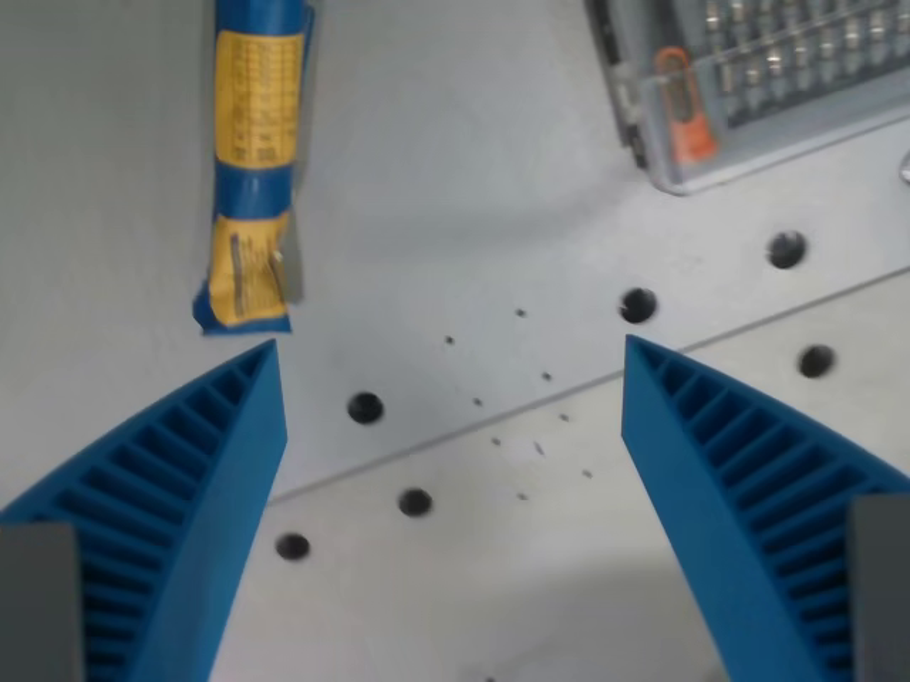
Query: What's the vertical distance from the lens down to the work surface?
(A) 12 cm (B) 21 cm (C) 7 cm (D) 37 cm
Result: D
